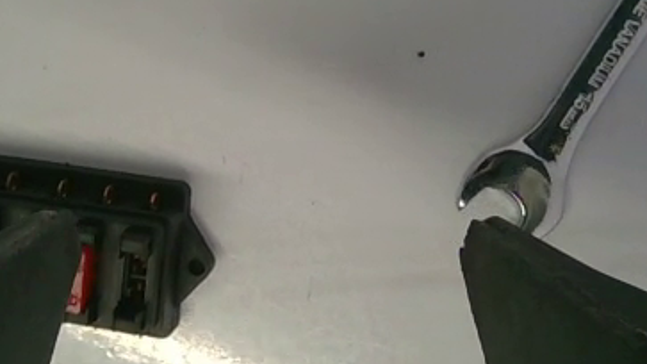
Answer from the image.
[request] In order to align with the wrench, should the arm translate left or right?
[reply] Right, I think.
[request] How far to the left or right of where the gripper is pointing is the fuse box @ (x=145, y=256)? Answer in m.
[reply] Looks like 0.035 meters left.
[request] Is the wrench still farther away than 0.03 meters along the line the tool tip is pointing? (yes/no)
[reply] yes
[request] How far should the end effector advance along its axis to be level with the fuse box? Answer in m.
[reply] Estimated 0.026 meters.
